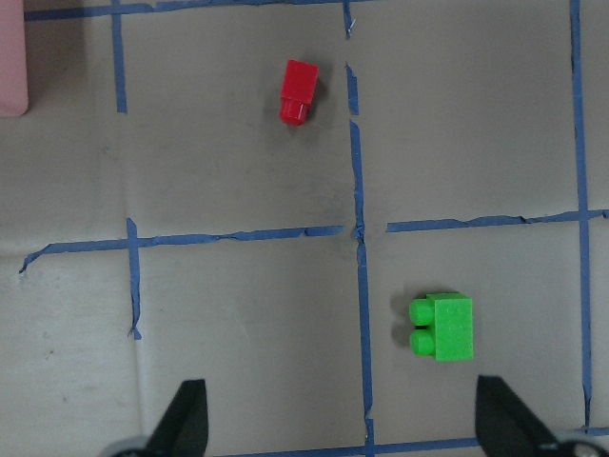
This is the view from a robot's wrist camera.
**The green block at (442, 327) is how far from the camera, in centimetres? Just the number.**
43.9

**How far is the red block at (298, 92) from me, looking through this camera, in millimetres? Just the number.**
425

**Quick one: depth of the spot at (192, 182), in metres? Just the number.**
0.461

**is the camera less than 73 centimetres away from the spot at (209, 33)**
Yes.

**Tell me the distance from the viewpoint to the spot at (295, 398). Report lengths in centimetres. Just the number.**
47.4

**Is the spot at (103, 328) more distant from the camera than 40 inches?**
No.

